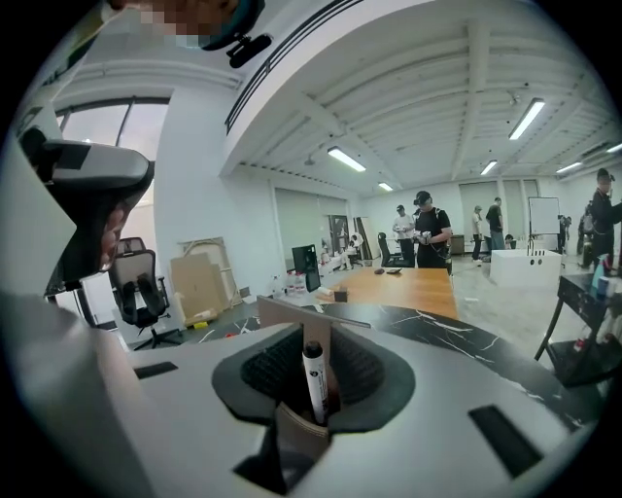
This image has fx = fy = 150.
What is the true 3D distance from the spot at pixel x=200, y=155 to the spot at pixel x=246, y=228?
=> 6.0 ft.
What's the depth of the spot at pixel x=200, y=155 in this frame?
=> 7.4 ft.
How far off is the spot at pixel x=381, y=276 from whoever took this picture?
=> 5.1 ft.
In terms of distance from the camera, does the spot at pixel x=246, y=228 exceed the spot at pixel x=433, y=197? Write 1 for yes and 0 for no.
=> 0
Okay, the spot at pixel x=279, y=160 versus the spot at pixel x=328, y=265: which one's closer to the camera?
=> The spot at pixel x=279, y=160.
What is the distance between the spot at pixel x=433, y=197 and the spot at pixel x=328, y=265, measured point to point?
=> 15.9 ft.
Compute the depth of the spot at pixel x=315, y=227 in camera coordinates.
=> 16.1 ft.
